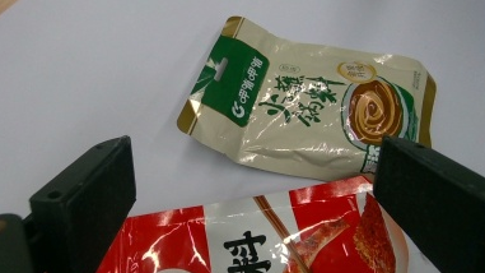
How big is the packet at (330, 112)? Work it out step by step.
Physical size: about 17.4 cm
Edge pixels: (197, 80), (430, 136)
Size in pixels = sqrt((430 - 197)^2 + (136 - 80)^2) = 240 px
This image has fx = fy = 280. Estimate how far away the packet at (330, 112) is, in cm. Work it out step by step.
Distance = focal length * physical size / size in pixels = 280 * 17.4 / 240 = 20.3 cm
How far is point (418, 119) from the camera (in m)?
0.199
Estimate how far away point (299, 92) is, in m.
0.217
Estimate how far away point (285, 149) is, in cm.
19.4
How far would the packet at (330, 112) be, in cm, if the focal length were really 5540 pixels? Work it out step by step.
Distance = focal length * physical size / size in pixels = 5540 * 17.4 / 240 = 401.6 cm
